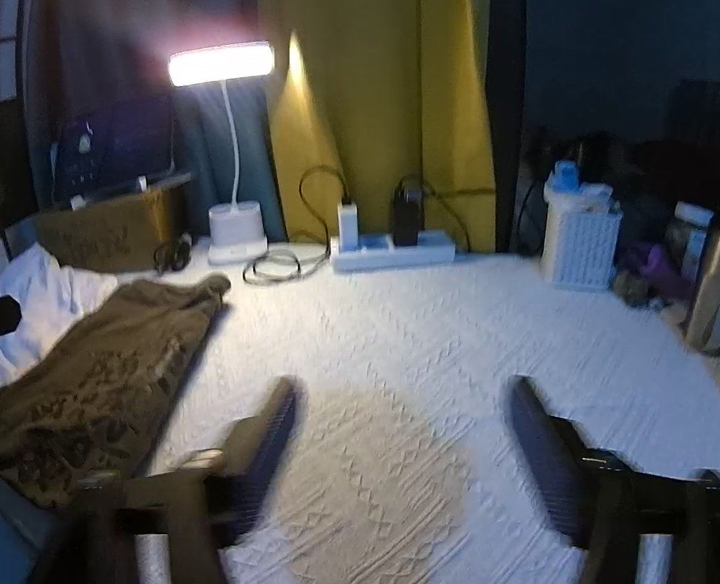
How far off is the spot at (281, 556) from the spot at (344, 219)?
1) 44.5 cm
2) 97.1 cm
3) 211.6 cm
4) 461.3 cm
1
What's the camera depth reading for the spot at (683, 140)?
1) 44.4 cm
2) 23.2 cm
1
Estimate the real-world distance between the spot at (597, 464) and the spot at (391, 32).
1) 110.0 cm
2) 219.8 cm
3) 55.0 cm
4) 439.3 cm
3
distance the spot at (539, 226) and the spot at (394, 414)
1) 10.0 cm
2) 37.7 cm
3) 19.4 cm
2
